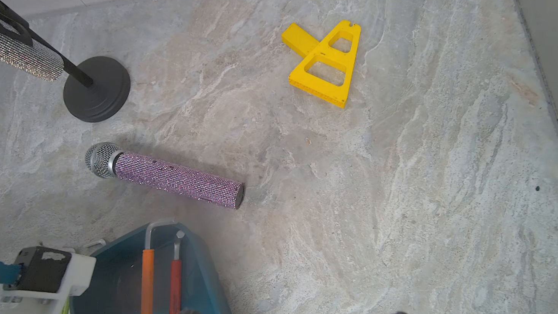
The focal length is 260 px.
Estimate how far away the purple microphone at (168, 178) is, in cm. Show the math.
Physical size ~ 26.1 cm
Opposite edges: (85, 153), (241, 201)
Apparent size = sqrt((241 - 85)**2 + (201 - 153)**2) = 163 px
Depth = focal length * physical size / apparent size = 260 * 26.1 / 163 = 41.6 cm
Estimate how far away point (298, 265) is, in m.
0.36
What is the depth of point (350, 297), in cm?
34.4
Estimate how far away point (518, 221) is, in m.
0.34
